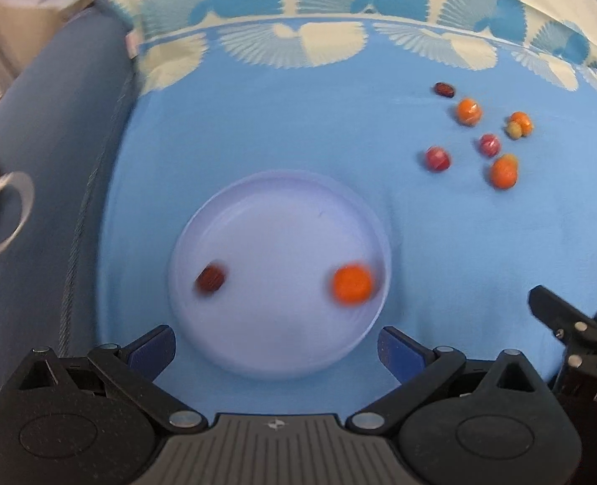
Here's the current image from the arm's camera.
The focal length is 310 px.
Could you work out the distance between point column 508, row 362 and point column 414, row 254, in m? Point column 508, row 362 and point column 414, row 254 are 0.234 m apart.
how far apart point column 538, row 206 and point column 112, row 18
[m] The estimated distance from point column 112, row 18 to point column 538, row 206 is 0.751 m.
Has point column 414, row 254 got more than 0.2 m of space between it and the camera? Yes
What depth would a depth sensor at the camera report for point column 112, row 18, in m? In this image, the depth of point column 112, row 18 is roughly 0.380 m.
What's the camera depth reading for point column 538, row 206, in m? Measured from the camera, point column 538, row 206 is 0.320 m away.
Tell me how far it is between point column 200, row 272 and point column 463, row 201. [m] Between point column 200, row 272 and point column 463, row 201, the distance is 0.302 m.
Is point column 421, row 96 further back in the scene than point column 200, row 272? Yes
